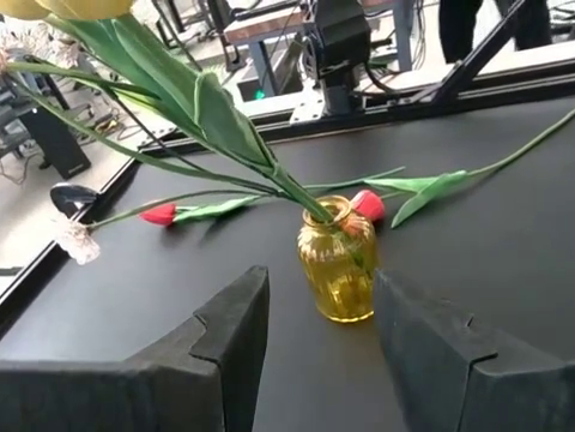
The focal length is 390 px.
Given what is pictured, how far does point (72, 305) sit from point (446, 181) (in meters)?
0.43

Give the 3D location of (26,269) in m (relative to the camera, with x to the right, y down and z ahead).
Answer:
(-0.346, 0.071, 0.513)

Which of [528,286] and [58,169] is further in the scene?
[58,169]

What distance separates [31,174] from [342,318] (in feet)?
13.40

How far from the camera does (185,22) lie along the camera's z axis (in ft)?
17.46

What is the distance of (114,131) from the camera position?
3754mm

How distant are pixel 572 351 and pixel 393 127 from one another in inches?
14.09

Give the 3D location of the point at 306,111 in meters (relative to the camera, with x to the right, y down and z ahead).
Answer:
(0.030, -0.166, 0.618)

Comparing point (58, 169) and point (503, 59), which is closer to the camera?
point (503, 59)

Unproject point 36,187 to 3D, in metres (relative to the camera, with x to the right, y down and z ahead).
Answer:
(-2.140, -0.240, 3.303)

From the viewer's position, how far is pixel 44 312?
0.45 meters

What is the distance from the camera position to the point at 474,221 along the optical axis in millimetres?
362

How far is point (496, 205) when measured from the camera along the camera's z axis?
370 millimetres

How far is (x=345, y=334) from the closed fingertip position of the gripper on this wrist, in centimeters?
21.6

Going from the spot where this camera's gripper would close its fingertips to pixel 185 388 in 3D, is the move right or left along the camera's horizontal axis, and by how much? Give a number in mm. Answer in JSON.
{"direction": "left", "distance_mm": 22}

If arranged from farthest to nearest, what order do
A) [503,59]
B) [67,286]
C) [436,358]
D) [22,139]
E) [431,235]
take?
1. [22,139]
2. [503,59]
3. [67,286]
4. [431,235]
5. [436,358]

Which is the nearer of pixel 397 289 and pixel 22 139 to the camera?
pixel 397 289

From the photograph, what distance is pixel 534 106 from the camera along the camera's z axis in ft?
1.57

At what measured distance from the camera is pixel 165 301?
40.1 cm

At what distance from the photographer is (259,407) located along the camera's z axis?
282mm

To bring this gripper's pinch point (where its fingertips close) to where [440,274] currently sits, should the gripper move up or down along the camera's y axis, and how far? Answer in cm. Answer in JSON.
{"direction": "down", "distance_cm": 2.9}

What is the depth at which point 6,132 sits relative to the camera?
3545 mm

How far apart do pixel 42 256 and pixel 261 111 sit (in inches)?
16.33

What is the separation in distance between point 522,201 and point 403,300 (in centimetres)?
34.7

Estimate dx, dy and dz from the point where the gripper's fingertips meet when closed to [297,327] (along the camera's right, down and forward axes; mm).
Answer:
(-2, 74, 219)

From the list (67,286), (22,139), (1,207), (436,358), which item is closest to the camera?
(436,358)

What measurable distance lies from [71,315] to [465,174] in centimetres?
45.5
